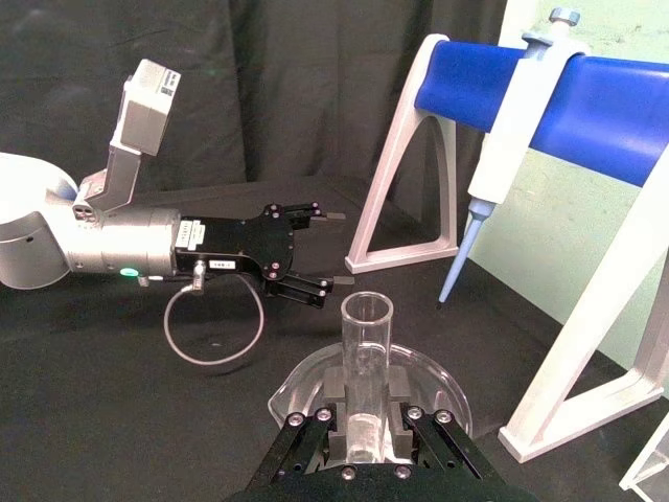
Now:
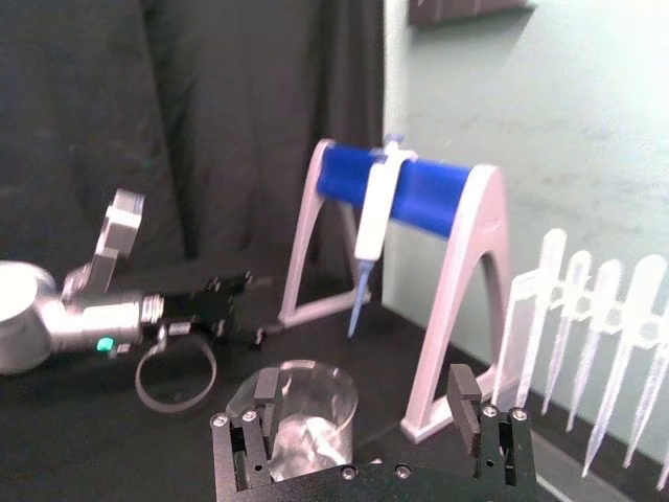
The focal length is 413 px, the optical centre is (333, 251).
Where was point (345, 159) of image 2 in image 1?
[470, 56]
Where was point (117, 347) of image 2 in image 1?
[146, 277]
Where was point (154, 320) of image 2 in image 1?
[191, 249]
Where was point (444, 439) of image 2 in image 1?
[560, 465]
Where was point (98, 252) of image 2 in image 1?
[115, 143]
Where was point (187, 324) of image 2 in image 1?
[232, 260]
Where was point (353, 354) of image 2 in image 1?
[434, 321]
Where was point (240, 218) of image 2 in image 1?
[311, 138]
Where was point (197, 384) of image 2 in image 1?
[239, 333]
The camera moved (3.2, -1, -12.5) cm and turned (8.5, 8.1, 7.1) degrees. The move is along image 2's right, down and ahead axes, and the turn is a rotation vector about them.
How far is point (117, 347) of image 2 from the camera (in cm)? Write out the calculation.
In image 1: (146, 277)
Lens distortion: small
With the camera's turn undone = (146, 277) rotated by (-8.5, -8.1, -7.1) degrees = (73, 374)
Disparity in x = 73 − 117 = -44 px
Pixels from centre = 73 − 333 = -260 px
Depth = (focal length × move right − pixels from centre × move ahead) / disparity = (413 × 3.2 − (-260) × (-12.5)) / (-44) = (1321.6 − 3250) / (-44) = -1928.4 / (-44) = 43.8 cm
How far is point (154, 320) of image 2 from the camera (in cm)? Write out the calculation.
In image 1: (191, 249)
Lens distortion: small
With the camera's turn undone = (191, 249) rotated by (-8.5, -8.1, -7.1) degrees = (124, 335)
Disparity in x = 124 − 154 = -30 px
Pixels from centre = 124 − 333 = -209 px
Depth = (focal length × move right − pixels from centre × move ahead) / disparity = (413 × 3.2 − (-209) × (-12.5)) / (-30) = (1321.6 − 2612.5) / (-30) = -1290.9 / (-30) = 43.0 cm
